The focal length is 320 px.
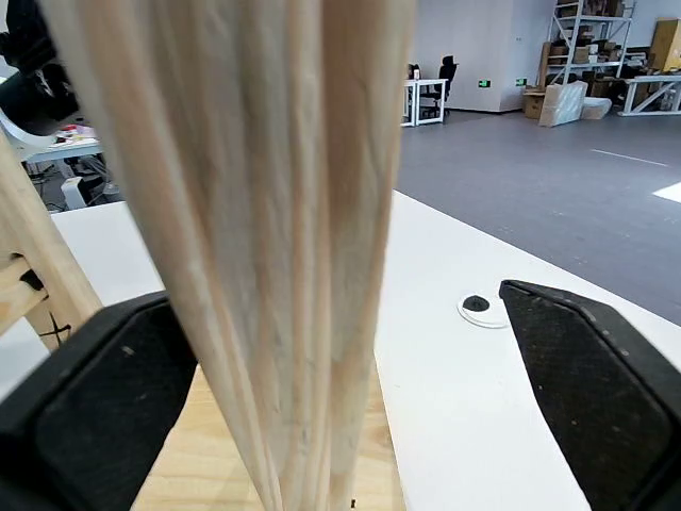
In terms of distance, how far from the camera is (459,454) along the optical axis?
222mm

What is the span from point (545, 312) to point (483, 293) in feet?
1.03

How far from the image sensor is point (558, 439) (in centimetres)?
7.3

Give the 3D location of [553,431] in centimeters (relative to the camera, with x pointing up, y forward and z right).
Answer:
(-3.7, 7.5, 4.6)

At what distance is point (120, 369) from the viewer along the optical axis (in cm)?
6.2

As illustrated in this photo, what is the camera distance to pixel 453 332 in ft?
1.06

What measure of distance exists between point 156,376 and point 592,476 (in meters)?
0.09

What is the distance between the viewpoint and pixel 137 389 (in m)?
0.07

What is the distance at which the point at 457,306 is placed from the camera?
357mm

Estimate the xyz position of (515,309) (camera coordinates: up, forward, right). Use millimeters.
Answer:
(-11, 91, 45)

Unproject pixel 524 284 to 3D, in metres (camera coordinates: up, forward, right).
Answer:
(-0.004, 0.097, 0.050)

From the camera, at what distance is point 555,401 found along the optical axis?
0.235 ft

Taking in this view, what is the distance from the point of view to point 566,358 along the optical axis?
68 mm

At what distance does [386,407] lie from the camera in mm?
257
